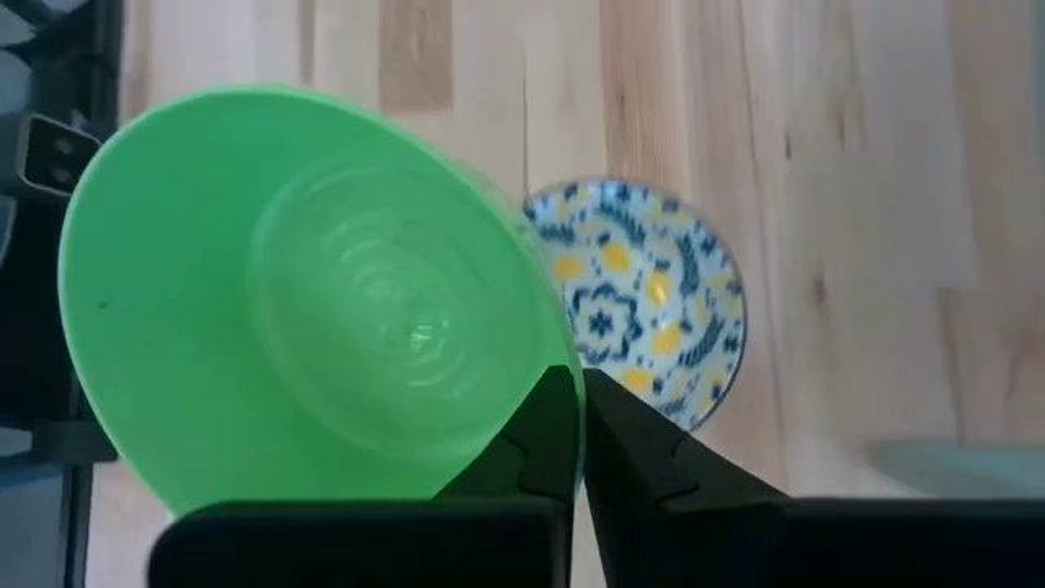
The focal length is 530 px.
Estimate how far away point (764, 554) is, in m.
0.038
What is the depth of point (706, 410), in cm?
21.4
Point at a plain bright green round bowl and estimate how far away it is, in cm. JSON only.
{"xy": [317, 334], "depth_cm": 15.0}
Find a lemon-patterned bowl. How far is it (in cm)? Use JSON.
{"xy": [637, 255], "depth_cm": 26.3}
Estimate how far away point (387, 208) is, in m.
0.134
